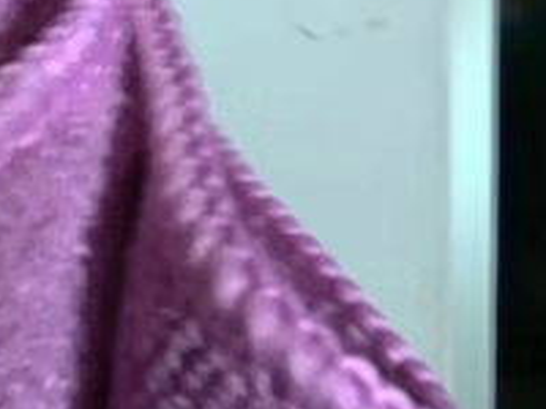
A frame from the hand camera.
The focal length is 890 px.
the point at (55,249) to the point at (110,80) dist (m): 0.017
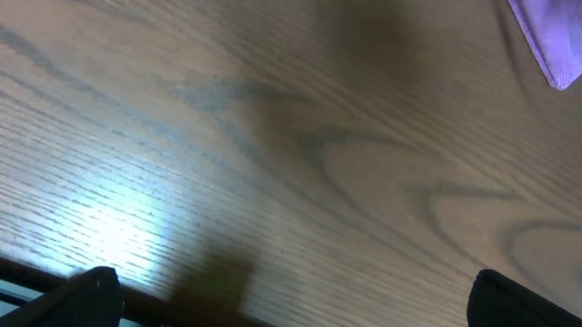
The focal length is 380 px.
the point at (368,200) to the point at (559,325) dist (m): 0.260
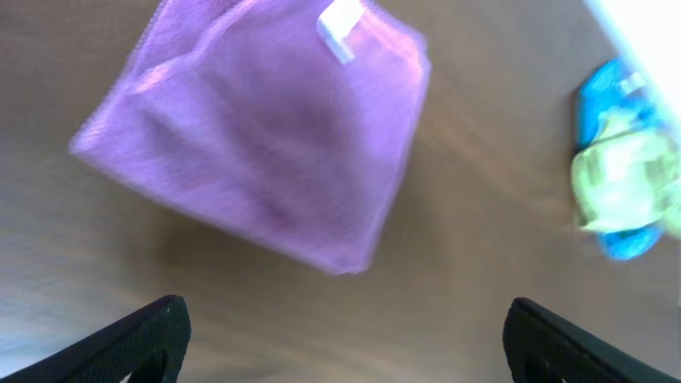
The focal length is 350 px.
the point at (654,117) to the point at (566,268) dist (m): 0.319
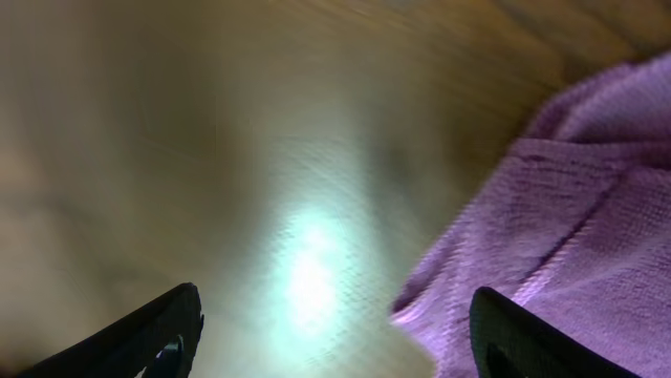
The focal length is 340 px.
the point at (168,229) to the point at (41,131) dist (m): 0.113
